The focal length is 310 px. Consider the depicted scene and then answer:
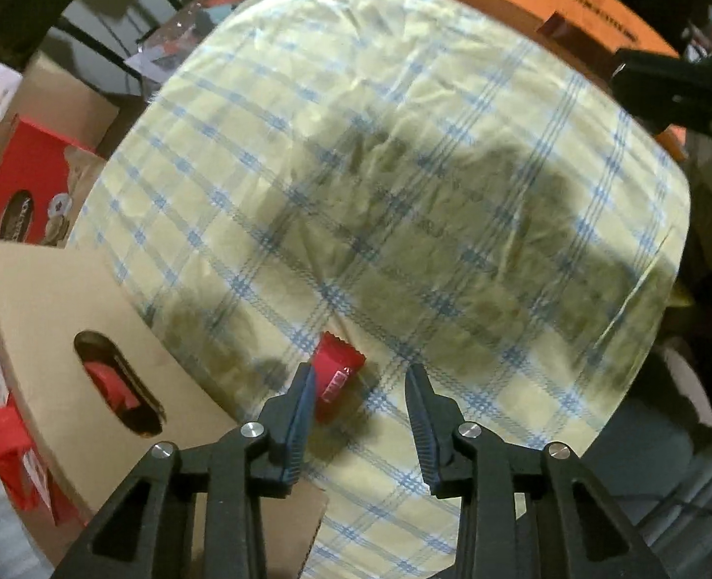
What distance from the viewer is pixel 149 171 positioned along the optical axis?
17.8 centimetres

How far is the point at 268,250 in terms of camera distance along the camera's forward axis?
0.162 meters

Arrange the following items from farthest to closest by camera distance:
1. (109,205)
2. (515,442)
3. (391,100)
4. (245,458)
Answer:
1. (109,205)
2. (391,100)
3. (515,442)
4. (245,458)

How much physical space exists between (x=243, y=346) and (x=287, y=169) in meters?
0.104

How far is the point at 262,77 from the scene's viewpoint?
0.558 ft

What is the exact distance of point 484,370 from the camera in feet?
0.471

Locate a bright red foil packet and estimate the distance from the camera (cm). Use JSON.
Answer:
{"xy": [334, 382], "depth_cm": 14.9}

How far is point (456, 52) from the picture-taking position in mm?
154

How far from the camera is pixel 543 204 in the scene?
14.4cm

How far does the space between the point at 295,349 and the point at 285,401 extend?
0.068m

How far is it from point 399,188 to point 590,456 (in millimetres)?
203

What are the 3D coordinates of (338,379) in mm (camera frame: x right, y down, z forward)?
(-9, 45, 149)

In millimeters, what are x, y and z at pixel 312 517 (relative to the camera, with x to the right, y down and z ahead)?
(-23, 117, 124)

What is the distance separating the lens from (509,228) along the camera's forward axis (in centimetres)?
14.6

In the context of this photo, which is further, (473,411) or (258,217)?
(258,217)

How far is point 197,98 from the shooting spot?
0.177 meters

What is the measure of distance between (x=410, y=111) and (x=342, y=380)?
0.513 feet

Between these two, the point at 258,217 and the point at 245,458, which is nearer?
the point at 245,458
